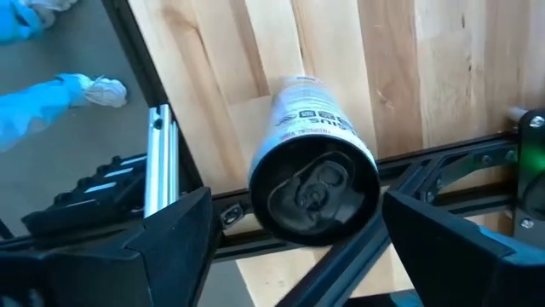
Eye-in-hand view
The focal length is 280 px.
Between saying the light wood board at (427,64) is on the photo's right and saying it is on the photo's left, which is accurate, the second or the first?
a: the first
b: the second
Answer: a
Which border of the image, right or left, is nearer to the light wood board at (427,64)?
a: left
b: right
Answer: b
